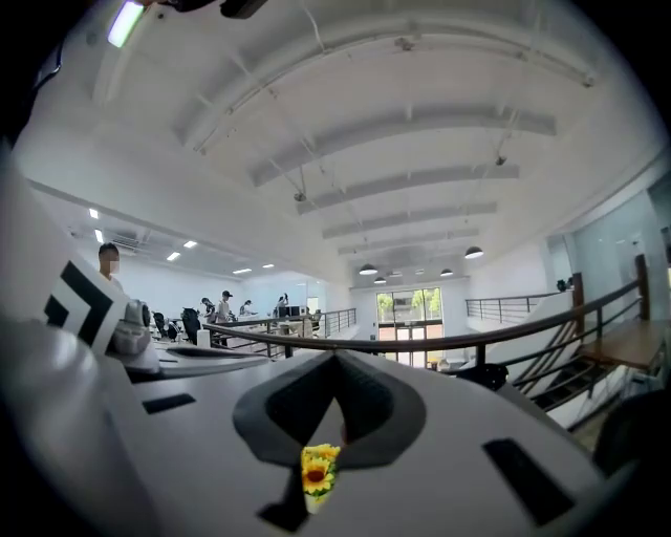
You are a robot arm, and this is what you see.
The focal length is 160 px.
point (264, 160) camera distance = 229 cm
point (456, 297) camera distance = 539 cm
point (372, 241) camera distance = 557 cm
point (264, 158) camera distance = 225 cm
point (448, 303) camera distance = 547 cm
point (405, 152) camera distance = 234 cm
